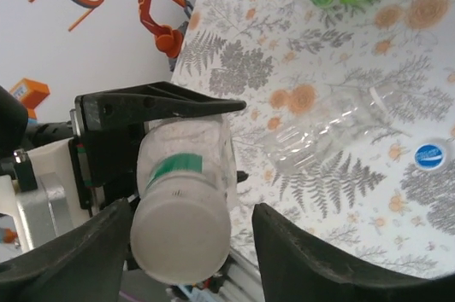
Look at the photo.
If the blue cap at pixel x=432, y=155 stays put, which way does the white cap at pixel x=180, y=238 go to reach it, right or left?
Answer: right
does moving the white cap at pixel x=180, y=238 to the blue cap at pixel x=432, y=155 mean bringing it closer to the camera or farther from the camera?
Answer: farther
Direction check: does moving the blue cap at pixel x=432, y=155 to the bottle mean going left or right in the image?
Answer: left
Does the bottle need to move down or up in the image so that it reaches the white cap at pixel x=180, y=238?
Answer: down
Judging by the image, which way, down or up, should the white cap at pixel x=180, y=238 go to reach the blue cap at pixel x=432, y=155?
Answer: up
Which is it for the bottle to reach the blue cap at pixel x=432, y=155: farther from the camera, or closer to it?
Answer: farther
